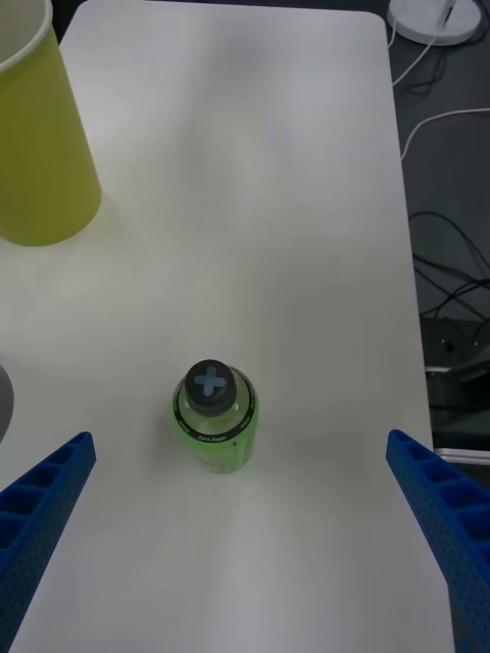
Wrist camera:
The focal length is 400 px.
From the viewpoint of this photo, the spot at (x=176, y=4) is 814 millimeters away.
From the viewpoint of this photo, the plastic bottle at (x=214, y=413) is 243 millimeters away.
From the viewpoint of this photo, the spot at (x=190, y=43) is 752 millimeters away.
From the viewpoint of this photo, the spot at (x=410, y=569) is 370 millimeters away.
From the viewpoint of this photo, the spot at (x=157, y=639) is 347 millimeters away.
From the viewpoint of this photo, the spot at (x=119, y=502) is 396 millimeters away.
